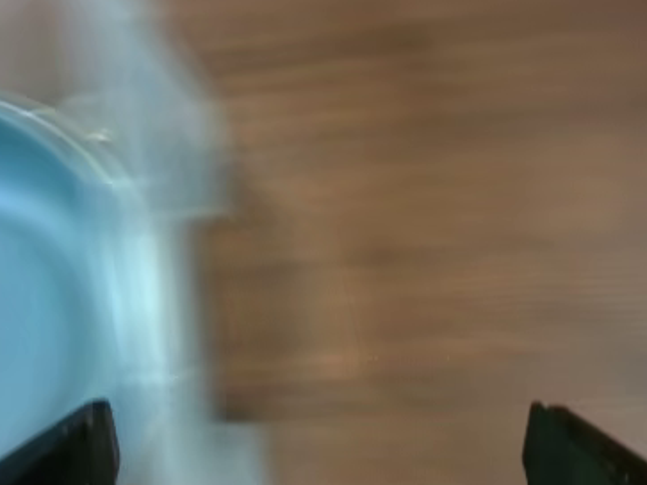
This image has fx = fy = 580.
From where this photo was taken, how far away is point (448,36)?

The camera is 0.275m from point (448,36).

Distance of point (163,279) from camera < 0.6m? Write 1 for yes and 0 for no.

1

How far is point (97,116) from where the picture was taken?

That's 0.295m.

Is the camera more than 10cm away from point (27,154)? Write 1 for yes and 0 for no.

1

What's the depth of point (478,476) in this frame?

It's roughly 0.272m from the lens.

